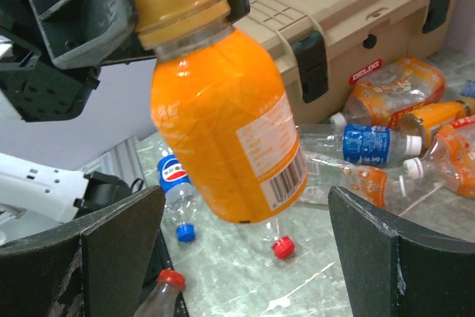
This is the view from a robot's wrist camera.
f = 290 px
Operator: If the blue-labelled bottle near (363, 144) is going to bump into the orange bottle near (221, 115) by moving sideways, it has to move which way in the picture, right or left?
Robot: Left.
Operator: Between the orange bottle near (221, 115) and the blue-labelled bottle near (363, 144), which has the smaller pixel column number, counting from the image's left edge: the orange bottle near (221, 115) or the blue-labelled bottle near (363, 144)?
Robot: The orange bottle.
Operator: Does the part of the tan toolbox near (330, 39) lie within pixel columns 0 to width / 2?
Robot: No.
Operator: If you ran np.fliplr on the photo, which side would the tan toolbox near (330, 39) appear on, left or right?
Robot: Left.
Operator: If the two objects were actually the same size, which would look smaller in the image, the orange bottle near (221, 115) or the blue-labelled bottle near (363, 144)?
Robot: The blue-labelled bottle.
